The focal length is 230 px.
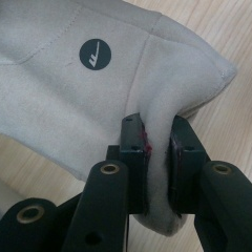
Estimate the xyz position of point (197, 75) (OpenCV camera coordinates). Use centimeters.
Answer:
(3.3, -2.3, 10.2)

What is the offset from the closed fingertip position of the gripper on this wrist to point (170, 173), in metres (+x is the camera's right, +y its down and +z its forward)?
(0.005, 0.011, -0.027)

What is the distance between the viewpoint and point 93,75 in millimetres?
142

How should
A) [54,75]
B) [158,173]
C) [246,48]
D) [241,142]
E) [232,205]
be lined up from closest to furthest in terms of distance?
[232,205] < [158,173] < [54,75] < [241,142] < [246,48]

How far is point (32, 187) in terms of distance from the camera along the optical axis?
9.89 inches

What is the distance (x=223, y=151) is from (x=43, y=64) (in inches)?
6.30

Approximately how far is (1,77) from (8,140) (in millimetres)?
166

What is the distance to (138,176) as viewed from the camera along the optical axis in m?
0.08

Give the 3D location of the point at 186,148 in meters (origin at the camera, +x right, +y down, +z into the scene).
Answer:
(0.021, 0.008, 0.077)

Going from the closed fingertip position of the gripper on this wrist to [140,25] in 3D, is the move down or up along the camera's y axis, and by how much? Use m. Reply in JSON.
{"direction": "up", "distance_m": 0.069}

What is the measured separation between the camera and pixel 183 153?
75 mm

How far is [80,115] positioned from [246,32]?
19.8 cm

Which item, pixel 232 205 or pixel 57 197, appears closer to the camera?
pixel 232 205

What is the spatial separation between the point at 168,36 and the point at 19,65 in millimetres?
97

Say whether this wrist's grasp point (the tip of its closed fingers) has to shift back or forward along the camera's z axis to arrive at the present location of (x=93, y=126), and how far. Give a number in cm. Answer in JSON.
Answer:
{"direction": "forward", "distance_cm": 2.6}

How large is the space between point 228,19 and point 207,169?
232 mm

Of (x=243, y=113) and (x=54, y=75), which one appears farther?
(x=243, y=113)

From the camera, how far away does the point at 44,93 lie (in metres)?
0.14

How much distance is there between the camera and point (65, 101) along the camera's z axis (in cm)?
14.3

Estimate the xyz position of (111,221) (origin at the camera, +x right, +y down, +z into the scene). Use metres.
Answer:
(-0.003, 0.022, 0.052)

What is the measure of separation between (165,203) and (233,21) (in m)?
0.23

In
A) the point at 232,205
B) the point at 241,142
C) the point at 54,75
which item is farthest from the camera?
the point at 241,142

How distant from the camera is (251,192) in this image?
60 millimetres

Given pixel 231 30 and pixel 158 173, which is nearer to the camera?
pixel 158 173

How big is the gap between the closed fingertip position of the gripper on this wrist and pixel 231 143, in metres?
0.12

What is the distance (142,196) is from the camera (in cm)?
7.9

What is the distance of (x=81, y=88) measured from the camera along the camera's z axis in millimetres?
141
